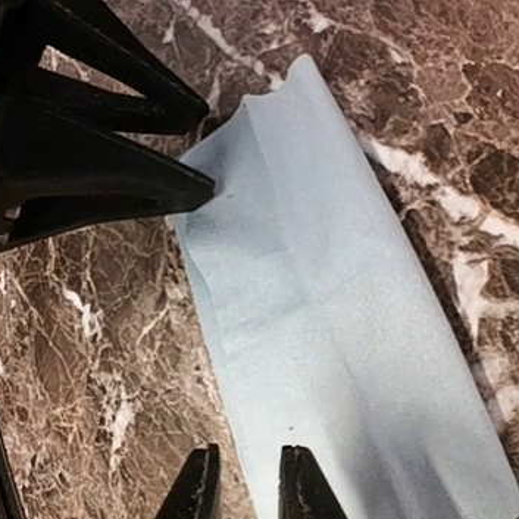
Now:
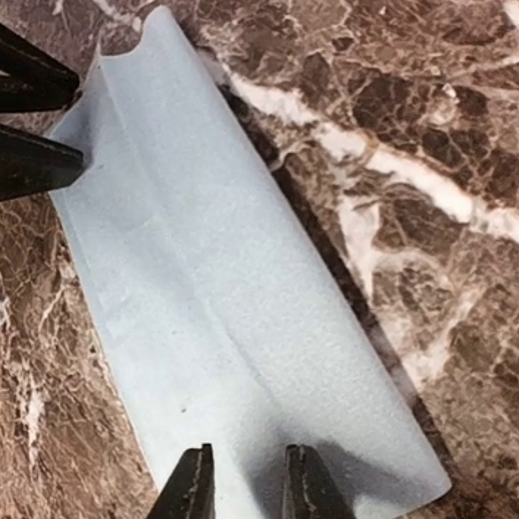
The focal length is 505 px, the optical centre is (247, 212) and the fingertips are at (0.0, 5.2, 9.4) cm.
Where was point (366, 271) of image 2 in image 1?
[473, 316]
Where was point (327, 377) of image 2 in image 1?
[428, 405]
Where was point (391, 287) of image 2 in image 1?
[494, 331]
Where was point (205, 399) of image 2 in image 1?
[314, 420]
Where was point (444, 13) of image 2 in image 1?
out of view
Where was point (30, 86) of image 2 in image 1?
[163, 110]
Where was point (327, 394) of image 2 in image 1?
[425, 420]
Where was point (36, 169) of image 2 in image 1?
[172, 194]
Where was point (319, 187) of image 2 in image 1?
[437, 241]
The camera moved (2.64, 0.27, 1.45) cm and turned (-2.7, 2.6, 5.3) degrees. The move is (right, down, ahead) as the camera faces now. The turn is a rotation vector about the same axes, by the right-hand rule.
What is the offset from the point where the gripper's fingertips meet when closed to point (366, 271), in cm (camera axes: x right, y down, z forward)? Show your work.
In image 1: (473, 316)
Lens distortion: too large to triangulate
Depth ≈ 9.7 cm
Right of the camera = (x − centre x) × depth ÷ focal length = (366 − 247) × 9.7 ÷ 505 = 2.3 cm
Down from the camera = (y − centre y) × depth ÷ focal length = (271 − 212) × 9.7 ÷ 505 = 1.1 cm
Offset = (right, down, depth) − fingertips = (2.3, 1.1, 9.7) − (0.0, 5.2, 9.4) = (2.3, -4.1, 0.3) cm
Between the fingers? no
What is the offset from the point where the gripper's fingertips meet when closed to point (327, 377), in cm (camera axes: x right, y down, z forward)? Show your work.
In image 1: (428, 405)
Lens distortion: too large to triangulate
Depth ≈ 9.5 cm
Right of the camera = (x − centre x) × depth ÷ focal length = (327 − 247) × 9.5 ÷ 505 = 1.5 cm
Down from the camera = (y − centre y) × depth ÷ focal length = (377 − 212) × 9.5 ÷ 505 = 3.1 cm
Offset = (right, down, depth) − fingertips = (1.5, 3.1, 9.5) − (0.0, 5.2, 9.4) = (1.5, -2.1, 0.1) cm
Between the fingers? maybe
